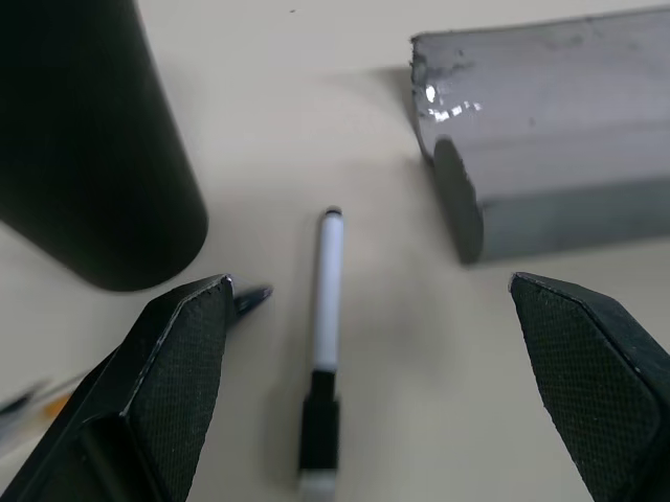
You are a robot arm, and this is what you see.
[request] how far away is the white marker at pixel (325, 314) from the camera in this shot
Tell me briefly.
[reply] Looks like 16.5 cm.
[request] Along the viewing direction, how far away is the spot at (370, 118)? Tell me briefly.
[reply] 22.5 cm.
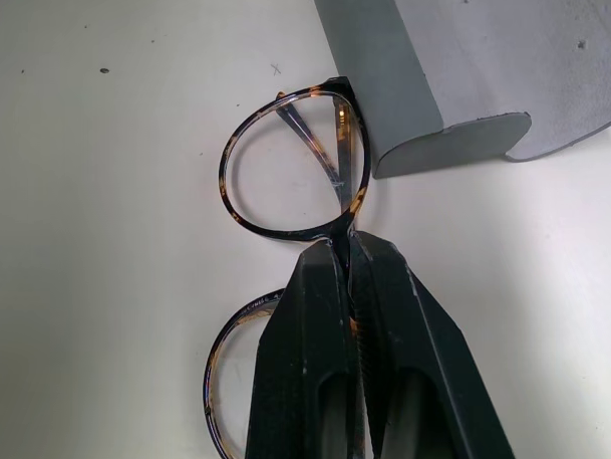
[request] how far away is the spot at (366, 320) from the camera in this shot
Tell me briefly.
[reply] Looks like 7.1 cm.
[request] Along the viewing direction, how far away is the spot at (471, 252)? Tell me briefly.
[reply] 13.1 cm.
